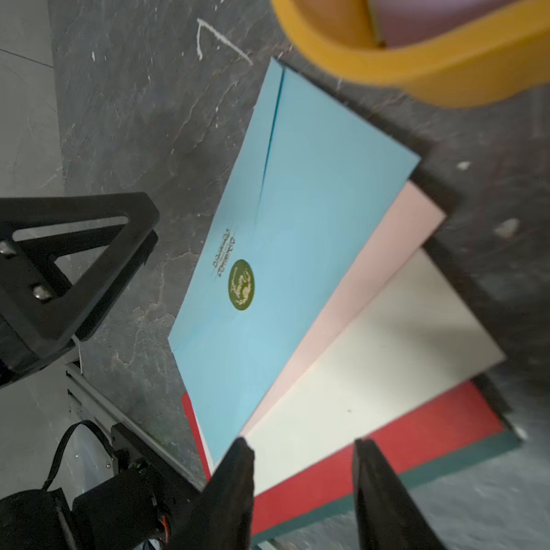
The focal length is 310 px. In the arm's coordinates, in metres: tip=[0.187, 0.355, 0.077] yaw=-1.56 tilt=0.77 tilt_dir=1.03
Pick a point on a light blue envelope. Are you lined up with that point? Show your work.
Light blue envelope: pixel (321, 173)
Where the gripper would land if lowered vertically: (393, 384)
Gap right in the picture ≈ -0.040 m
Gap up in the picture ≈ 0.092 m
Picture right, in the arm's axes = (cos(yaw), sin(yaw)) = (cos(-1.56), sin(-1.56)) = (0.011, -1.000)
Picture up, in the arm's axes = (-sin(yaw), cos(yaw)) = (1.000, 0.011)
Move = gap right × picture right + gap up × picture up = -0.040 × (0.011, -1.000) + 0.092 × (1.000, 0.011) = (0.092, 0.041) m
Target = tip + move = (0.187, 0.355) + (0.092, 0.041) = (0.279, 0.396) m
Distance to move = √(0.092² + 0.041²) = 0.101 m
Lined up (within 0.02 m)? 0.101 ≥ 0.02, so no
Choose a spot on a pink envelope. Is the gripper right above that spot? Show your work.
Pink envelope: pixel (413, 216)
Where the gripper would land if lowered vertically: (393, 384)
Gap right in the picture ≈ 0.008 m
Gap up in the picture ≈ 0.070 m
Picture right, in the arm's axes = (cos(yaw), sin(yaw)) = (cos(-1.56), sin(-1.56)) = (0.011, -1.000)
Picture up, in the arm's axes = (-sin(yaw), cos(yaw)) = (1.000, 0.011)
Move = gap right × picture right + gap up × picture up = 0.008 × (0.011, -1.000) + 0.070 × (1.000, 0.011) = (0.070, -0.007) m
Target = tip + move = (0.187, 0.355) + (0.070, -0.007) = (0.257, 0.348) m
Distance to move = √(0.070² + (-0.007)²) = 0.070 m
Lined up (within 0.02 m)? 0.070 ≥ 0.02, so no
